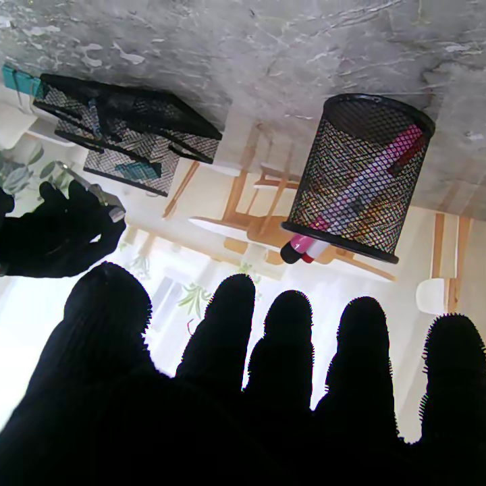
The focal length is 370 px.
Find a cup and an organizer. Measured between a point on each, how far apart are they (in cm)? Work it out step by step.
Cup: at (357, 177), depth ~ 25.3 cm
Organizer: at (127, 132), depth ~ 42.6 cm
Gap across the image ~ 24.2 cm
Depth gap = 42.6 - 25.3 = 17.3 cm
Straight-line distance = sqrt(gap across the image**2 + depth gap**2) = sqrt(24.2**2 + 17.3**2) = 29.7 cm
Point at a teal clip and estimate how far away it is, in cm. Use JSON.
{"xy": [18, 80], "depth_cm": 47.6}
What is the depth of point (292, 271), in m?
0.576
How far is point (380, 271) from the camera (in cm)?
51.9
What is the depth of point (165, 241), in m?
0.759
